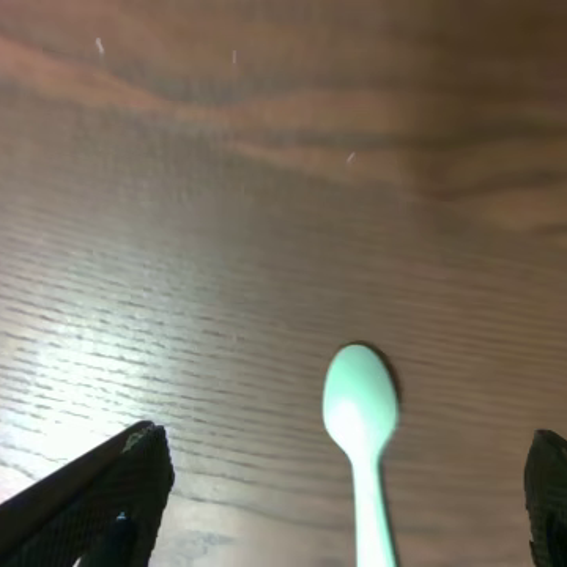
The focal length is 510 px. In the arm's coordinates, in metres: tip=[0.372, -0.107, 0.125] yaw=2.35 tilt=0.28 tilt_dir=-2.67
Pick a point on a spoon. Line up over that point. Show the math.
Spoon: at (361, 396)
Where the gripper would land: (314, 310)
Gap right in the picture ~ 0.021 m
Gap up in the picture ~ -0.038 m
Picture right, in the arm's axes = (cos(yaw), sin(yaw)) = (cos(2.35), sin(2.35)) = (-0.703, 0.711)
Picture up, in the arm's axes = (-sin(yaw), cos(yaw)) = (-0.711, -0.703)
Move = gap right * picture right + gap up * picture up = 0.021 * (-0.703, 0.711) + (-0.038) * (-0.711, -0.703) = (0.012, 0.042) m
Target = tip + move = (0.372, -0.107) + (0.012, 0.042) = (0.384, -0.065) m
Length of the move = sqrt(0.012**2 + 0.042**2) = 0.044 m
Lined up before moving (within 0.02 m)? 0.044 >= 0.02, so no
